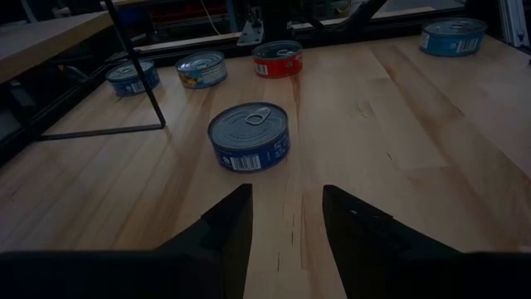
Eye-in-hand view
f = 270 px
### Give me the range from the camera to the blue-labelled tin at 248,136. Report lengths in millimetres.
Roughly 265 millimetres from the viewpoint.

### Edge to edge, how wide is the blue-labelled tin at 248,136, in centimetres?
Around 8.1 centimetres across.

